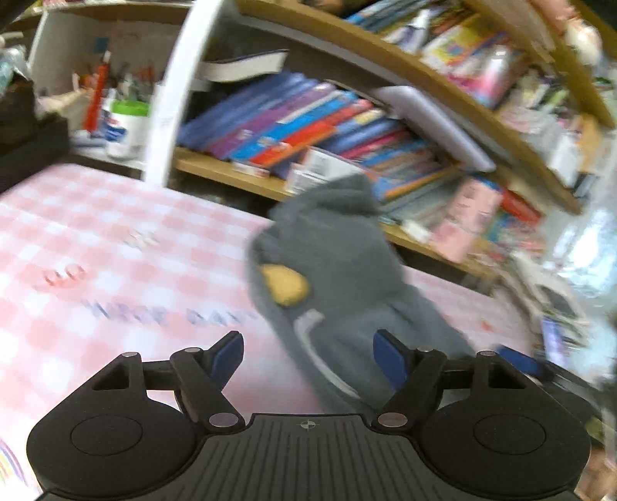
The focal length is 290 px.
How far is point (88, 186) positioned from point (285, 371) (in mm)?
358

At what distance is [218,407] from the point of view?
0.208 feet

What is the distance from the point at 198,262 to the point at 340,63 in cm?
42.9

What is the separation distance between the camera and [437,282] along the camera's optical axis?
49.6cm

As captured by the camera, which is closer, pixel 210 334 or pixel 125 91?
pixel 210 334

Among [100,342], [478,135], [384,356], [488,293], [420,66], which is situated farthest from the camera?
[488,293]

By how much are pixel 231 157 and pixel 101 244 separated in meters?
0.279

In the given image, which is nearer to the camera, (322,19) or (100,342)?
(100,342)

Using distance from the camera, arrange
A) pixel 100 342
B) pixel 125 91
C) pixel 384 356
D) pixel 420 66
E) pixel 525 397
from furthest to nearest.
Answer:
pixel 125 91 > pixel 420 66 > pixel 100 342 > pixel 384 356 > pixel 525 397

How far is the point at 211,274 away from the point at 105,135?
37.3cm

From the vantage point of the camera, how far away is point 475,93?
390 millimetres

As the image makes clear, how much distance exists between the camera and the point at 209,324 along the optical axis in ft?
0.729

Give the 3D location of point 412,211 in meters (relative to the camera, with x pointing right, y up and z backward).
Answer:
(0.201, 0.105, -0.529)

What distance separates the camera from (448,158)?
474mm

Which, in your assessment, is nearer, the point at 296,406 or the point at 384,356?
the point at 384,356

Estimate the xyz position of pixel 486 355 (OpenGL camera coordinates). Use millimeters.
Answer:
(65, -33, -87)

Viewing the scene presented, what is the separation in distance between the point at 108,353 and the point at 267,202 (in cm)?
35.9

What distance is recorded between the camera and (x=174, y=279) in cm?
24.7

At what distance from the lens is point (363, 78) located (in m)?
0.440

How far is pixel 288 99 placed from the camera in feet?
1.356

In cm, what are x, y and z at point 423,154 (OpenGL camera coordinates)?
(21.4, 20.8, -48.1)

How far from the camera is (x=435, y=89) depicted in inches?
15.75

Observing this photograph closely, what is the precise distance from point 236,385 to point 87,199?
30.2 cm
